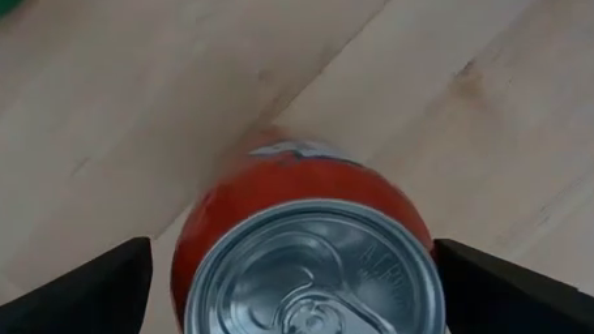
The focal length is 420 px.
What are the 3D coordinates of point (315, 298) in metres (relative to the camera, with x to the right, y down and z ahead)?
(0.004, 0.028, 0.089)

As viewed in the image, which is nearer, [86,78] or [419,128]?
[86,78]

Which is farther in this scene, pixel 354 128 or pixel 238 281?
pixel 354 128

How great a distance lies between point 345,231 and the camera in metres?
0.09

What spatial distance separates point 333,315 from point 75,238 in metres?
0.16

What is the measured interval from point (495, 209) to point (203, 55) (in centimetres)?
16.6

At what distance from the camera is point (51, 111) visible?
7.49 inches

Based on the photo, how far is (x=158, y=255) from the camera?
20.8 cm

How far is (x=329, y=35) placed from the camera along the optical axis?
201 mm

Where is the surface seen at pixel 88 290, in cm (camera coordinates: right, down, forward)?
(-3.6, 2.1, 6.9)

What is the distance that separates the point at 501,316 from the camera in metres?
0.08

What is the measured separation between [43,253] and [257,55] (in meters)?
0.14

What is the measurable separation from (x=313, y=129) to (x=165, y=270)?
104mm

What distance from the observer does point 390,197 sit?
0.10 metres

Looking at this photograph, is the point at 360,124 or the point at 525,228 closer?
the point at 360,124

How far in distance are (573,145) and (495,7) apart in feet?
0.27

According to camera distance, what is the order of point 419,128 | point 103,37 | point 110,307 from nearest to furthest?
point 110,307 < point 103,37 < point 419,128

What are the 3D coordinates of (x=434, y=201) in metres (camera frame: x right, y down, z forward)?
(0.069, 0.018, 0.221)

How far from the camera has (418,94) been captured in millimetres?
210

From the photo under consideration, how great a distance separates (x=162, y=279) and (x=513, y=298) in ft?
0.57

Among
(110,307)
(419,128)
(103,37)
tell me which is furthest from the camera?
(419,128)

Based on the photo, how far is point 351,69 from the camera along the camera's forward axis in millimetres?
204

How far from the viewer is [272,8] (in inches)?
7.69
